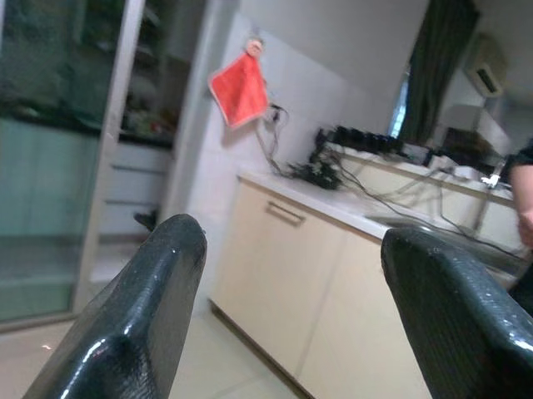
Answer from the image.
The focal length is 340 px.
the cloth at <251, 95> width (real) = 0.19 metres
